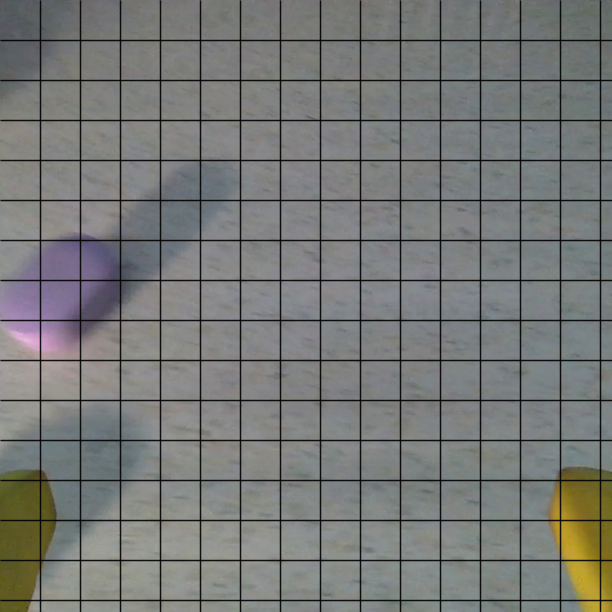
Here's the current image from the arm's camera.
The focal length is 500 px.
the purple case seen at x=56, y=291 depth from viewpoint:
23 cm
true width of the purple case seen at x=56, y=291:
6 cm
